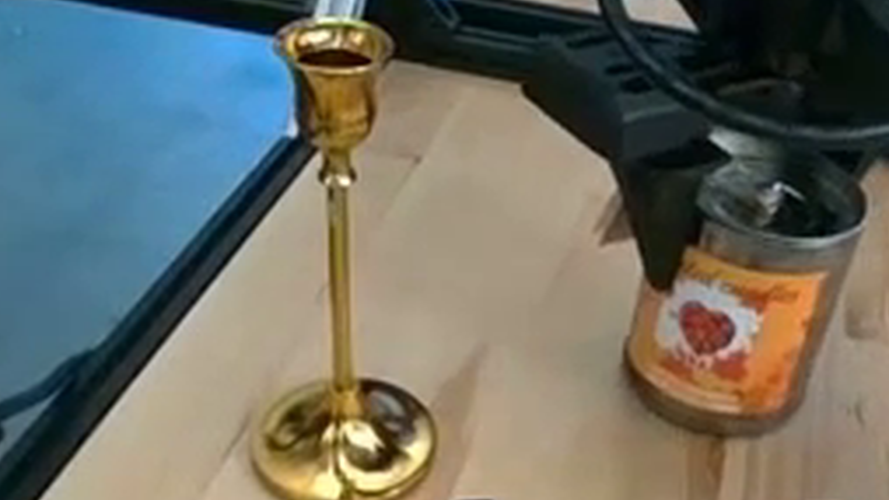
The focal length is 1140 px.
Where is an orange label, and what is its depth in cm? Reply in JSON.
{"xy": [722, 330], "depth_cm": 41.6}
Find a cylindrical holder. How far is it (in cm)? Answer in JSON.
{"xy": [348, 431], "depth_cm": 40.8}
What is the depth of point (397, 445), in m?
0.414
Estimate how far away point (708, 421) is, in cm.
44.1
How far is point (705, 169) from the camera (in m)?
0.365
